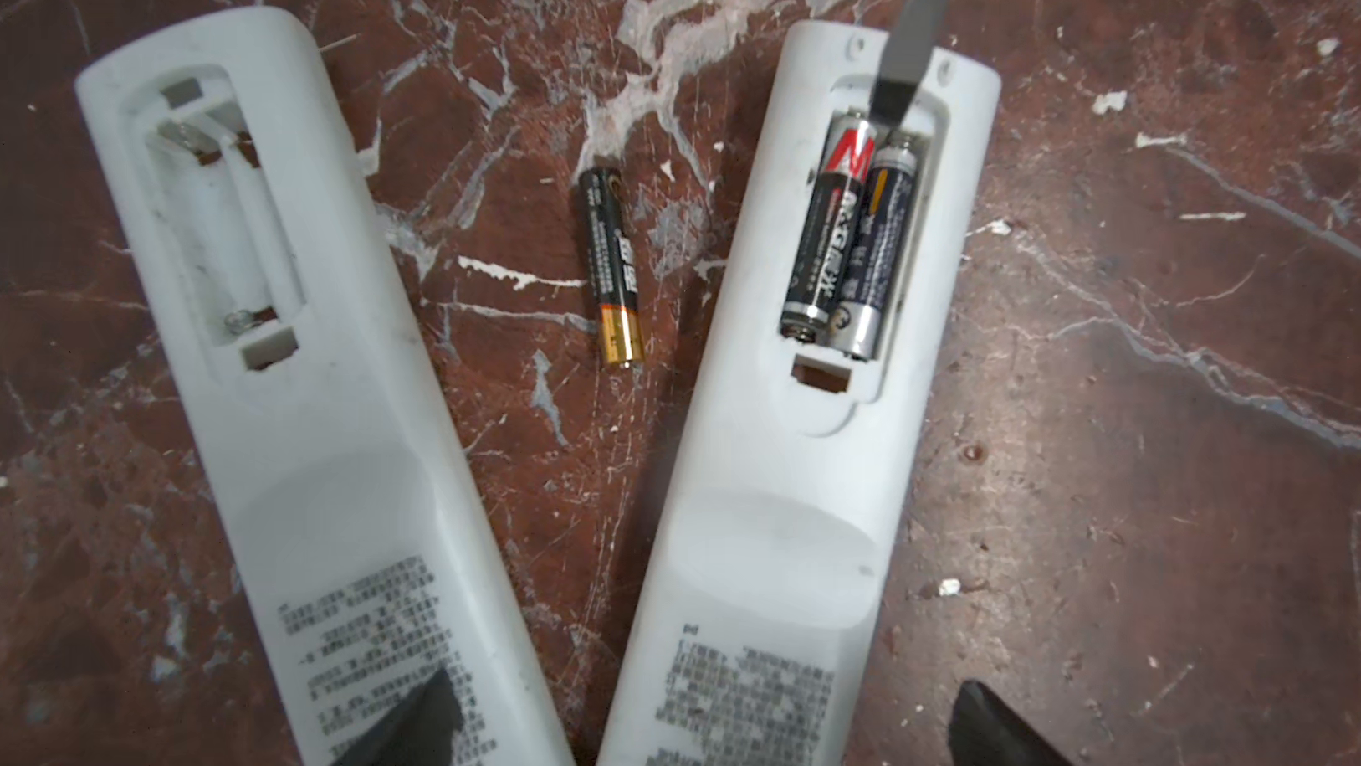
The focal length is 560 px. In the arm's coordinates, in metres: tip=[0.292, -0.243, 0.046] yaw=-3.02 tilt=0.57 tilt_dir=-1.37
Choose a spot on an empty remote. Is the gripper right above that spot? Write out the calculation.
Empty remote: at (293, 431)
Spot straight below the gripper: (700, 676)
Offset right in the image ≈ -0.084 m
Offset up in the image ≈ 0.047 m
Image right, in the arm's axes = (cos(yaw), sin(yaw)) = (cos(-3.02), sin(-3.02)) = (-0.993, -0.121)
Image up, in the arm's axes = (-sin(yaw), cos(yaw)) = (0.121, -0.993)
Move = offset right × image right + offset up × image up = -0.084 × (-0.993, -0.121) + 0.047 × (0.121, -0.993) = (0.089, -0.037) m
Goal = tip + move = (0.292, -0.243) + (0.089, -0.037) = (0.381, -0.280) m
Distance to move = √(0.089² + (-0.037)²) = 0.096 m
Lined up (within 0.02 m)? 0.096 ≥ 0.02, so no
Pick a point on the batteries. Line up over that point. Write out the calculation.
Batteries: at (838, 239)
Spot straight below the gripper: (700, 676)
Offset right in the image ≈ 0.029 m
Offset up in the image ≈ 0.083 m
Image right, in the arm's axes = (cos(yaw), sin(yaw)) = (cos(-3.02), sin(-3.02)) = (-0.993, -0.121)
Image up, in the arm's axes = (-sin(yaw), cos(yaw)) = (0.121, -0.993)
Move = offset right × image right + offset up × image up = 0.029 × (-0.993, -0.121) + 0.083 × (0.121, -0.993) = (-0.019, -0.086) m
Goal = tip + move = (0.292, -0.243) + (-0.019, -0.086) = (0.273, -0.329) m
Distance to move = √((-0.019)² + (-0.086)²) = 0.088 m
Already lined up (within 0.02 m)? 0.088 ≥ 0.02, so no
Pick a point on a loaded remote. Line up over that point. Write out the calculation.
Loaded remote: at (770, 519)
Spot straight below the gripper: (700, 676)
Offset right in the image ≈ 0.014 m
Offset up in the image ≈ 0.030 m
Image right, in the arm's axes = (cos(yaw), sin(yaw)) = (cos(-3.02), sin(-3.02)) = (-0.993, -0.121)
Image up, in the arm's axes = (-sin(yaw), cos(yaw)) = (0.121, -0.993)
Move = offset right × image right + offset up × image up = 0.014 × (-0.993, -0.121) + 0.030 × (0.121, -0.993) = (-0.010, -0.031) m
Goal = tip + move = (0.292, -0.243) + (-0.010, -0.031) = (0.282, -0.274) m
Distance to move = √((-0.010)² + (-0.031)²) = 0.033 m
Already lined up (within 0.02 m)? 0.033 ≥ 0.02, so no
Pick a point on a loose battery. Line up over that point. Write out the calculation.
Loose battery: at (613, 266)
Spot straight below the gripper: (700, 676)
Offset right in the image ≈ -0.020 m
Offset up in the image ≈ 0.081 m
Image right, in the arm's axes = (cos(yaw), sin(yaw)) = (cos(-3.02), sin(-3.02)) = (-0.993, -0.121)
Image up, in the arm's axes = (-sin(yaw), cos(yaw)) = (0.121, -0.993)
Move = offset right × image right + offset up × image up = -0.020 × (-0.993, -0.121) + 0.081 × (0.121, -0.993) = (0.030, -0.078) m
Goal = tip + move = (0.292, -0.243) + (0.030, -0.078) = (0.322, -0.321) m
Distance to move = √(0.030² + (-0.078)²) = 0.084 m
Already lined up (within 0.02 m)? 0.084 ≥ 0.02, so no
